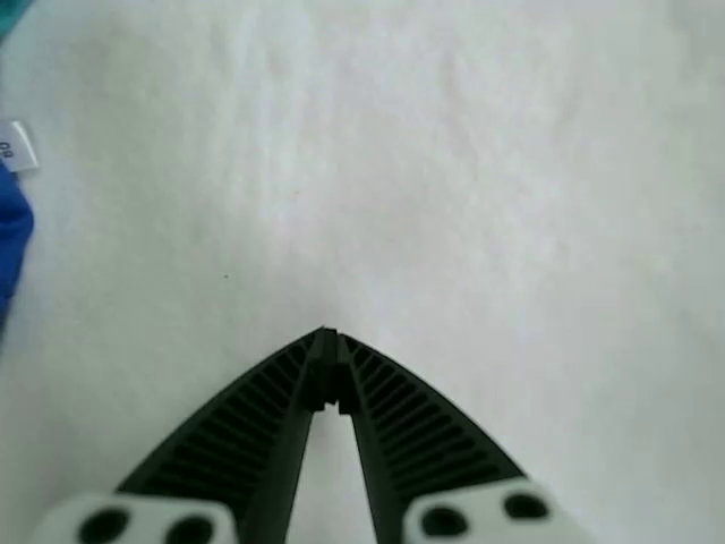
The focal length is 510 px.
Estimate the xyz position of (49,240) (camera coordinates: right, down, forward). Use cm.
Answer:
(-9.2, -0.9, 15.1)

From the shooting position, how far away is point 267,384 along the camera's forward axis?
0.107m

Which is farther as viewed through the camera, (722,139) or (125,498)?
(722,139)

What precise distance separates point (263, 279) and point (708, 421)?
0.389 ft

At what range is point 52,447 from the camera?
0.150 meters

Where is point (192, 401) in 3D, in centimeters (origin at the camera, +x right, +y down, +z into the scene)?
(-4.8, 3.7, 14.4)

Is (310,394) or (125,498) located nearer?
(125,498)

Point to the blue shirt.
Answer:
[9,251]

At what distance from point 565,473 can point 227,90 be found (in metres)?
0.136

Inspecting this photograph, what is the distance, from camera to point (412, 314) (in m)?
0.136

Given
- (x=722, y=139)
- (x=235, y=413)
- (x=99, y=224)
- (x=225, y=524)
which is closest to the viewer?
(x=225, y=524)

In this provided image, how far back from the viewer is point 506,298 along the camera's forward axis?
13.2cm

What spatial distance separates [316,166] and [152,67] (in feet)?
0.185

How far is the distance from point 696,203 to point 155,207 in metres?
0.142

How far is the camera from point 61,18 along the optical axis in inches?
5.96

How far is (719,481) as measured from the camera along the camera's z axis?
4.92 inches

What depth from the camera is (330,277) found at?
0.139 m

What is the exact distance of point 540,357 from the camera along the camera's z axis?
0.430ft
